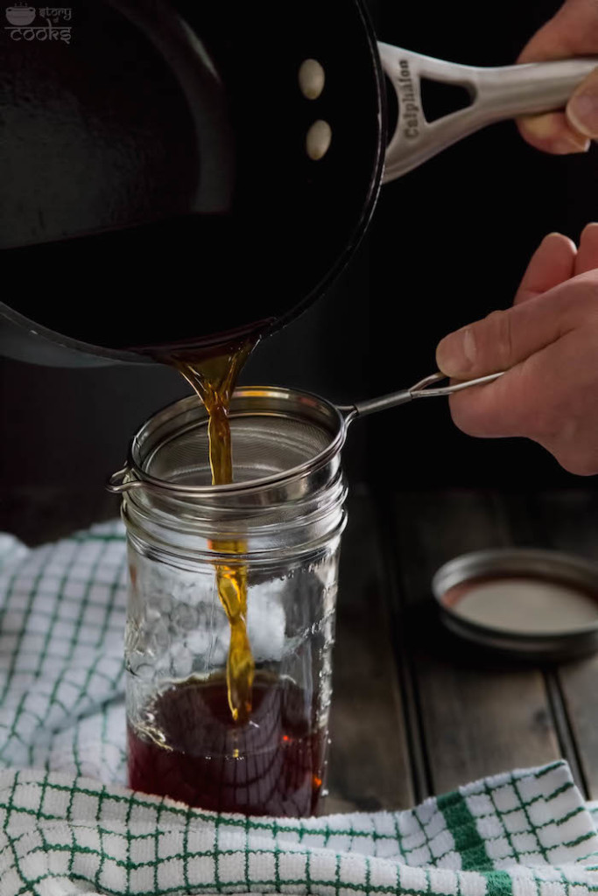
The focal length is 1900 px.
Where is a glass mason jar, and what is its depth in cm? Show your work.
Position in the image: (191, 610)
Opposite edges: (223, 811), (245, 388)
Span in pixels = sqrt((245 - 223)**2 + (811 - 388)**2) = 424 px
Physical span ~ 17.5 cm
Distance from the camera = focal length * physical span / span in pixels = 1900 * 17.5 / 424 = 78.4 cm
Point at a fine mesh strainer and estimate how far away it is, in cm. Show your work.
Position in the image: (258, 443)
Opposite edges: (110, 478), (497, 375)
Span in pixels = sqrt((497 - 110)**2 + (478 - 375)**2) = 400 px
Physical span ~ 16.7 cm
Distance from the camera = focal length * physical span / span in pixels = 1900 * 16.7 / 400 = 79.3 cm
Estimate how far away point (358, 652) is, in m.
0.940
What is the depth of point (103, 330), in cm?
74.8
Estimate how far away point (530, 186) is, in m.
1.110
